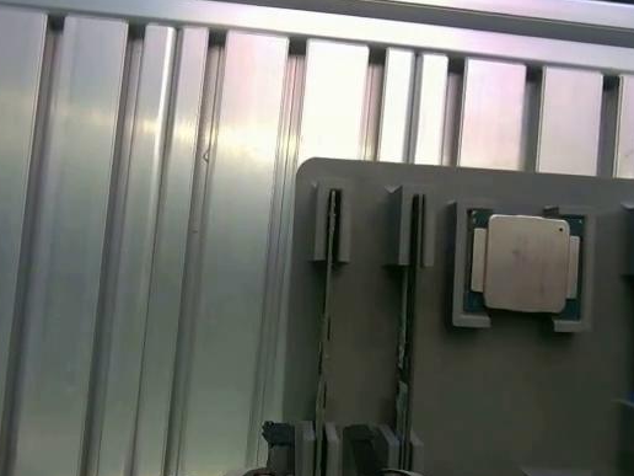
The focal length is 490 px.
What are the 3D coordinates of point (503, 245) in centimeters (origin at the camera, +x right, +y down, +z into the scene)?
(8.3, 0.3, 22.0)

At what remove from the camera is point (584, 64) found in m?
0.252

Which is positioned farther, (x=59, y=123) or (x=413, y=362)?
(x=59, y=123)

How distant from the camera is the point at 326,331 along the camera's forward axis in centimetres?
20.4

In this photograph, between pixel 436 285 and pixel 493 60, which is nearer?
pixel 436 285

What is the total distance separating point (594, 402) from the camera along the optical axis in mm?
231

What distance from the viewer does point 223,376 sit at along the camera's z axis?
0.228 meters

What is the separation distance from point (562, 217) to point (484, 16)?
0.354 ft

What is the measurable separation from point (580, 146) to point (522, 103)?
3.6cm

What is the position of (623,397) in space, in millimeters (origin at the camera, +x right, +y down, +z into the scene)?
(146, 76, 232)

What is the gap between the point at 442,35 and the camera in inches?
9.76

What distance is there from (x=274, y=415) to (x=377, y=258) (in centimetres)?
9.0

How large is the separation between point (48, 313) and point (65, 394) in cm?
4.0

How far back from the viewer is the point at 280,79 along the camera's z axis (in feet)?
0.793

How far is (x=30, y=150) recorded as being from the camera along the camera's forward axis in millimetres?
230

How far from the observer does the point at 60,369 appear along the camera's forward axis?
223 mm

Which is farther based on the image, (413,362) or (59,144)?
(59,144)
